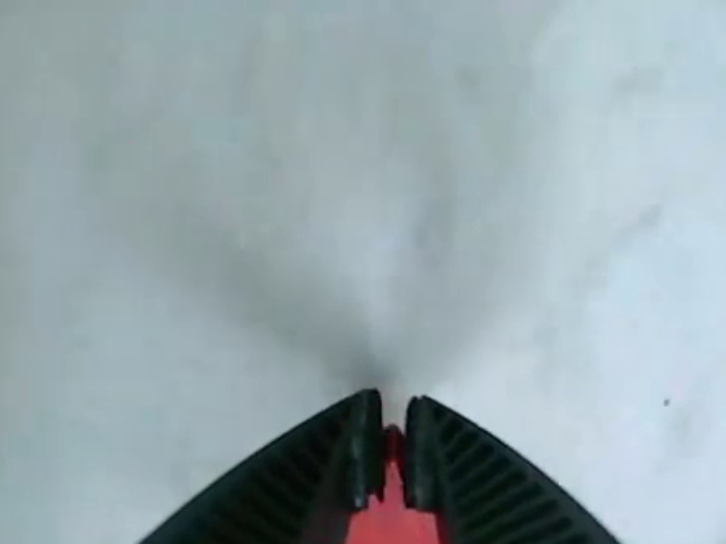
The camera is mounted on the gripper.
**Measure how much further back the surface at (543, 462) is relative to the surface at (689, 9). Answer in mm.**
About 32mm

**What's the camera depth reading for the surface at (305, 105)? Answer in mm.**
About 108mm

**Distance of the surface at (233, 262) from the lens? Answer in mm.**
About 119mm

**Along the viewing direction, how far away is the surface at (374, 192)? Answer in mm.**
About 112mm

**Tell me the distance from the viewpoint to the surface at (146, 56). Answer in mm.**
About 107mm

